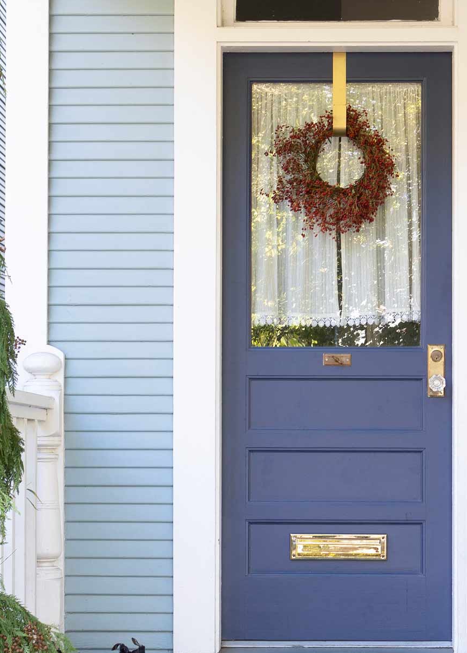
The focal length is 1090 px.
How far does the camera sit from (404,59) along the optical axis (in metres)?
3.73

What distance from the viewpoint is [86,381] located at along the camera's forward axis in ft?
12.2

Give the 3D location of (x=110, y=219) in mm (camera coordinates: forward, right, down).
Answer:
(3724, -411, -360)

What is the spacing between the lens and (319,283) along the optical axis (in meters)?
3.77

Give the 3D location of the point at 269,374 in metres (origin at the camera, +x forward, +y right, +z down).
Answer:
(3.74, 0.12, 0.16)

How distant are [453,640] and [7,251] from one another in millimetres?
1970

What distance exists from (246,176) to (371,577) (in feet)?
4.70

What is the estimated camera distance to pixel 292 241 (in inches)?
149

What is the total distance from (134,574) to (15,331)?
0.90 m

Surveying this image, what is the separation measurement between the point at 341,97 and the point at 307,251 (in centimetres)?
54

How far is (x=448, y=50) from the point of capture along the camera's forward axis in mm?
3670

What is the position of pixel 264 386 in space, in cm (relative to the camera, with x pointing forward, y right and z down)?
(375, 11, 20)

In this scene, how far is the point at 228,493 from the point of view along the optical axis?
3.74m

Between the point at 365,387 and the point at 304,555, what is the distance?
23.6 inches

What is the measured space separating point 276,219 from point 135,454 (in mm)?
931

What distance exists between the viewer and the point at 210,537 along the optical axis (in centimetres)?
364

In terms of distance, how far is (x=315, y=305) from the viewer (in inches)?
148

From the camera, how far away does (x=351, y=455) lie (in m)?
3.70
